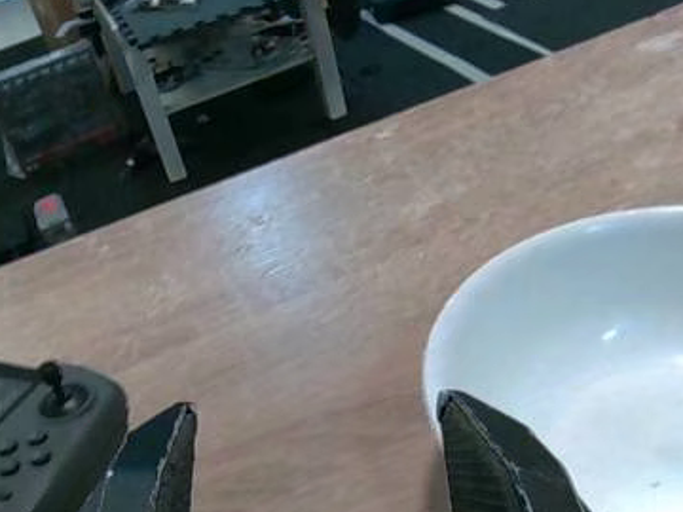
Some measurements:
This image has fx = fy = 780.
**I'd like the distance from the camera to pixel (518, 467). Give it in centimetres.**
8.6 centimetres

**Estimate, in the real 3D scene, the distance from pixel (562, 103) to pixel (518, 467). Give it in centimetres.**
41.3 centimetres

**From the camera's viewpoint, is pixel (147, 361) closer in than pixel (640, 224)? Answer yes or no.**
No

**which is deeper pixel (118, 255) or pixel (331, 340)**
Pixel (118, 255)

